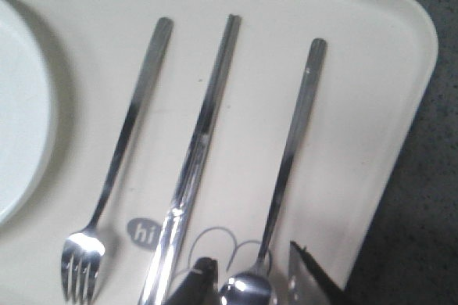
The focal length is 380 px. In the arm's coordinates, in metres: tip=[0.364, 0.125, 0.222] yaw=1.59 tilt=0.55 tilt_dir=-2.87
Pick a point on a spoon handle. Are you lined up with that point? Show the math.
Spoon handle: at (318, 46)
Going straight down, the gripper lands at: (269, 275)
Error right in the image ≈ 0.024 m
Error up in the image ≈ 0.127 m
Image right, in the arm's axes = (cos(yaw), sin(yaw)) = (cos(1.59), sin(1.59)) = (-0.019, 1.000)
Image up, in the arm's axes = (-sin(yaw), cos(yaw)) = (-1.000, -0.019)
Move = error right * image right + error up * image up = 0.024 * (-0.019, 1.000) + 0.127 * (-1.000, -0.019) = (-0.127, 0.022) m
Target = tip + move = (0.364, 0.125) + (-0.127, 0.022) = (0.237, 0.147) m
Distance to move = sqrt((-0.127)^2 + 0.022^2) = 0.129 m
Lined up (within 0.02 m)? 0.129 >= 0.02, so no
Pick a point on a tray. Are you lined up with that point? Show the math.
Tray: at (383, 42)
Going straight down, the gripper lands at: (269, 275)
Error right in the image ≈ 0.061 m
Error up in the image ≈ 0.126 m
Image right, in the arm's axes = (cos(yaw), sin(yaw)) = (cos(1.59), sin(1.59)) = (-0.019, 1.000)
Image up, in the arm's axes = (-sin(yaw), cos(yaw)) = (-1.000, -0.019)
Move = error right * image right + error up * image up = 0.061 * (-0.019, 1.000) + 0.126 * (-1.000, -0.019) = (-0.127, 0.059) m
Target = tip + move = (0.364, 0.125) + (-0.127, 0.059) = (0.237, 0.184) m
Distance to move = sqrt((-0.127)^2 + 0.059^2) = 0.140 m
Lined up (within 0.02 m)? 0.140 >= 0.02, so no
